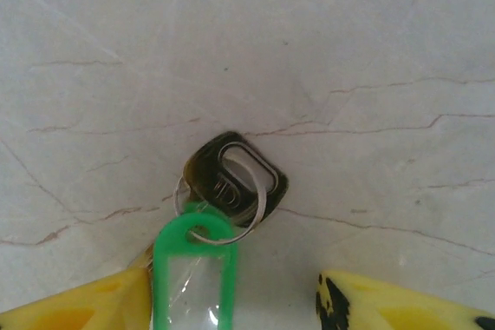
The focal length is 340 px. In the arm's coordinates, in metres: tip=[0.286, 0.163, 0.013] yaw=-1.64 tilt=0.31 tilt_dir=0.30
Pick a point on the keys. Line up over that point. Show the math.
Keys: pixel (231, 181)
Spot straight below the gripper: (233, 286)
Gap right in the picture ≈ 0.000 m
Gap up in the picture ≈ 0.030 m
Picture right, in the arm's axes = (cos(yaw), sin(yaw)) = (cos(-1.64), sin(-1.64)) = (-0.069, -0.998)
Picture up, in the arm's axes = (-sin(yaw), cos(yaw)) = (0.998, -0.069)
Move = gap right · picture right + gap up · picture up = 0.000 · (-0.069, -0.998) + 0.030 · (0.998, -0.069) = (0.030, -0.002) m
Target = tip + move = (0.286, 0.163) + (0.030, -0.002) = (0.316, 0.161) m
Length of the move = √(0.030² + (-0.002)²) = 0.030 m
Lined up before moving (within 0.02 m)? 0.030 ≥ 0.02, so no
